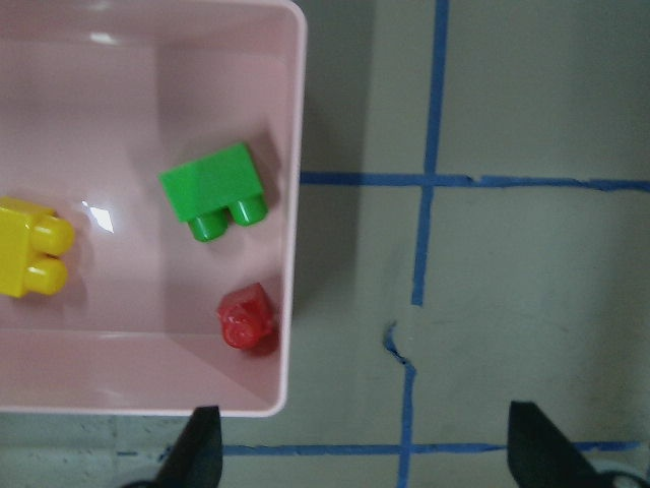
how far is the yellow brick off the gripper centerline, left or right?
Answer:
21.8 centimetres left.
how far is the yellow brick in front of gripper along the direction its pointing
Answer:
17.7 centimetres.
